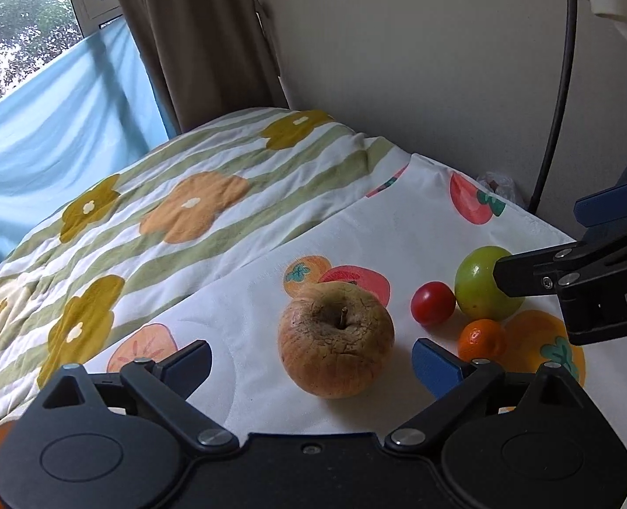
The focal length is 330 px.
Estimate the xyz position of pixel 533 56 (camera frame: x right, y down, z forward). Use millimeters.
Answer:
(440, -404, 454)

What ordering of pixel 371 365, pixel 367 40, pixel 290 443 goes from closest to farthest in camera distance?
pixel 290 443 → pixel 371 365 → pixel 367 40

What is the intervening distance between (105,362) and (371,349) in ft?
0.82

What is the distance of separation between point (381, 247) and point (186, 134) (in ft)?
3.28

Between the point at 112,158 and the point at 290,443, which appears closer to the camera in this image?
the point at 290,443

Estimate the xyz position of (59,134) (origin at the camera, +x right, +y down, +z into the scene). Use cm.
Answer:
(-107.4, -52.6, 100.7)

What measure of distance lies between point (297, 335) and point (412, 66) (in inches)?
32.53

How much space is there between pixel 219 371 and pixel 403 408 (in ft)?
0.45

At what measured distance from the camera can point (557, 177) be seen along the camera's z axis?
0.57m

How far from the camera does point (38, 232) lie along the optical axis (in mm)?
862

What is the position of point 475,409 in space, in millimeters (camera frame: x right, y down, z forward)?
(42, 40, 71)

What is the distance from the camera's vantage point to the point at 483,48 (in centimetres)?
54.1

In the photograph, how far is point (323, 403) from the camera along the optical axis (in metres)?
0.20

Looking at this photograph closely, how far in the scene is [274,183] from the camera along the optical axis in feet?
2.46

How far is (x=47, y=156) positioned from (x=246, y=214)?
1103 millimetres

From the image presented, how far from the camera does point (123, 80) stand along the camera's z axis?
1.09m

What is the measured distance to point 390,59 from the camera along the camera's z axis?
0.78 metres

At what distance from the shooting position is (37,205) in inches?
41.72

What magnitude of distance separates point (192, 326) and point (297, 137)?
0.71 metres

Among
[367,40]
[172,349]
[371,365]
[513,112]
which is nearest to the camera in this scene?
[371,365]

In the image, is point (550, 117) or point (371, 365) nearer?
point (371, 365)

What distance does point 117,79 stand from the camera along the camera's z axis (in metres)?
1.07

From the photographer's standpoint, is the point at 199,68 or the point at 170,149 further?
the point at 199,68
